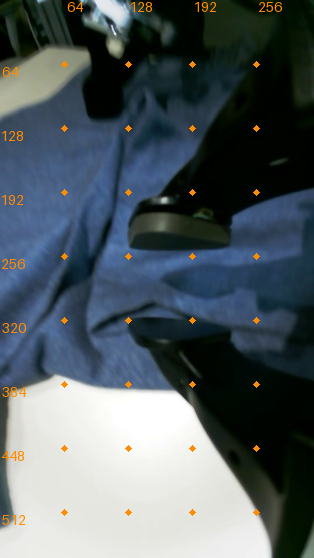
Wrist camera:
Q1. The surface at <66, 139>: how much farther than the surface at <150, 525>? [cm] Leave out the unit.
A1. 16.8

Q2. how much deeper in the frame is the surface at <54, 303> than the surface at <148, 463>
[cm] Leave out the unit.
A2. 4.9

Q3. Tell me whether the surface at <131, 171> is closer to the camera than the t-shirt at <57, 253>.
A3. no

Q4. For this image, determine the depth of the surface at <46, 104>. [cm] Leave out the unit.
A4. 33.3

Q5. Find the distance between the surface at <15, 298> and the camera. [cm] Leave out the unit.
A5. 17.1

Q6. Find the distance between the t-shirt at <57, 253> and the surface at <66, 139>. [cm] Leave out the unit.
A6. 18.2

